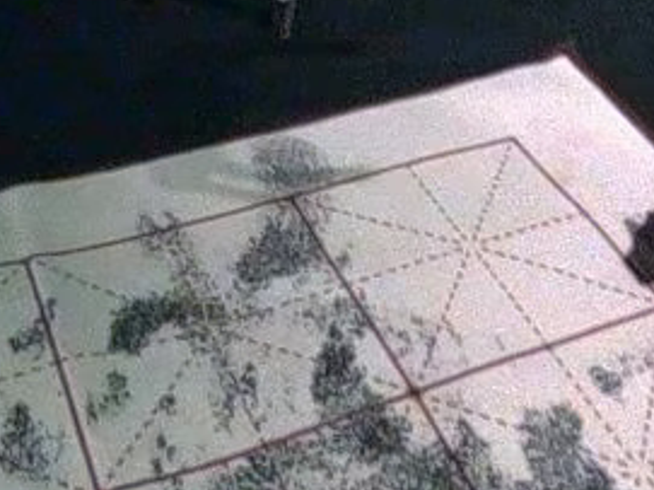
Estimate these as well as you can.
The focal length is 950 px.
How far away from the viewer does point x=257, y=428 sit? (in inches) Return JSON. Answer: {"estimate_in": 11.1}
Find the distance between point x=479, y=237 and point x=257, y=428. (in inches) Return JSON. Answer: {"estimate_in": 4.5}
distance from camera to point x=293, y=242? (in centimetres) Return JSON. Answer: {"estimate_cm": 34.1}
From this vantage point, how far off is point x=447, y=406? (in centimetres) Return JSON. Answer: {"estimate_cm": 29.0}
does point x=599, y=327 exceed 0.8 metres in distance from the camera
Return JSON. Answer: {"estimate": false}
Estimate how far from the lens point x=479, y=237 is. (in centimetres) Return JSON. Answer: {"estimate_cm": 34.5}
